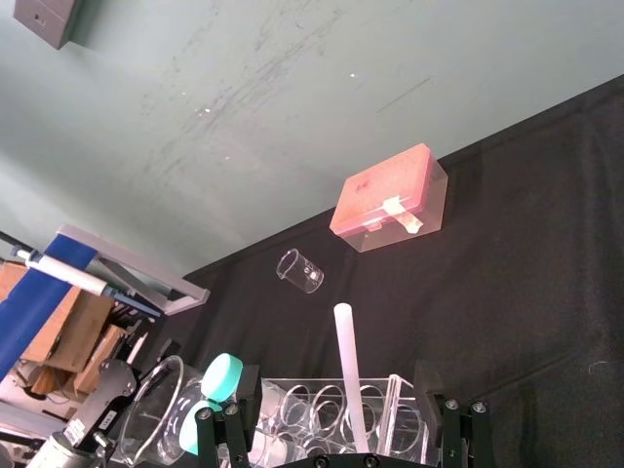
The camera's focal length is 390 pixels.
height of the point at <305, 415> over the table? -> Its height is 4.1 cm.
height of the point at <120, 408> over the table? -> It's 10.3 cm up.
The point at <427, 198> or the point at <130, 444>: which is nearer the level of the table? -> It's the point at <427, 198>.
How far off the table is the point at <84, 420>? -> It's 12.8 cm up.
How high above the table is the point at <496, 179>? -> It's 0.0 cm up.
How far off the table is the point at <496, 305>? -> Its height is 0.0 cm.
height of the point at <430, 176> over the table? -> It's 3.6 cm up.
